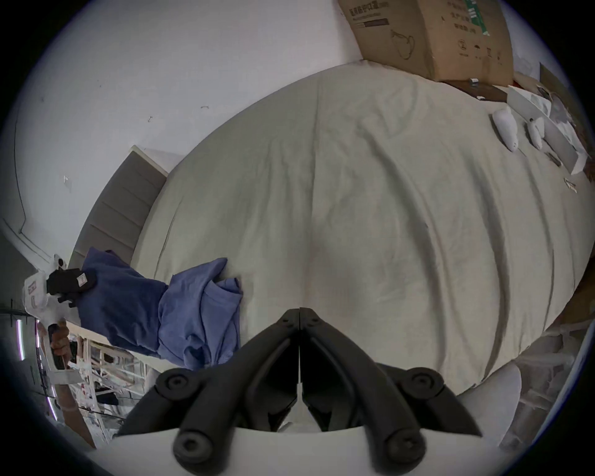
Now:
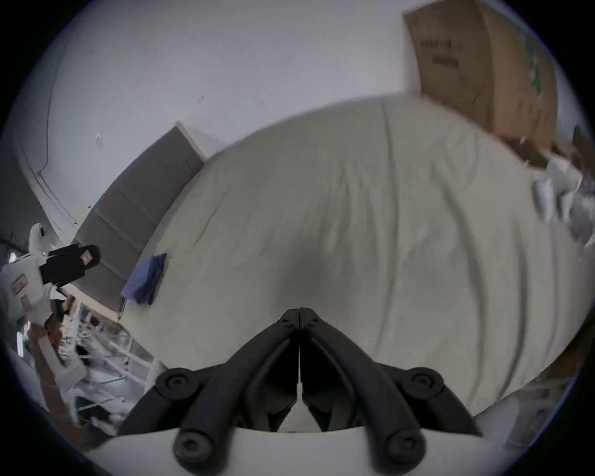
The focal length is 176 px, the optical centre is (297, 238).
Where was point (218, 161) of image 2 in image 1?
[176, 173]
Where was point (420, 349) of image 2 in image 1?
[348, 321]
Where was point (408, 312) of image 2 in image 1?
[328, 280]
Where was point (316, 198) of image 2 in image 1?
[245, 185]
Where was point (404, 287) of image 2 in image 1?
[321, 253]
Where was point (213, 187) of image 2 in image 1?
[172, 200]
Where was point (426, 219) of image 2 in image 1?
[347, 177]
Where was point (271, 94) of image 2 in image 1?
[212, 97]
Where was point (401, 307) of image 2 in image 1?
[319, 275]
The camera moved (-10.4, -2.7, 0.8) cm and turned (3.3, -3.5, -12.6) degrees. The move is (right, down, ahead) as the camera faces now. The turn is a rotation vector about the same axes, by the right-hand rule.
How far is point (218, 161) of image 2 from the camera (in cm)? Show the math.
Match in image 1: (176, 173)
Lens distortion: too large to triangulate
Depth by eye ≈ 90.0 cm
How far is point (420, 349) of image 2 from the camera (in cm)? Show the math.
Match in image 1: (348, 321)
Lens distortion: too large to triangulate
Depth by eye ≈ 14.5 cm
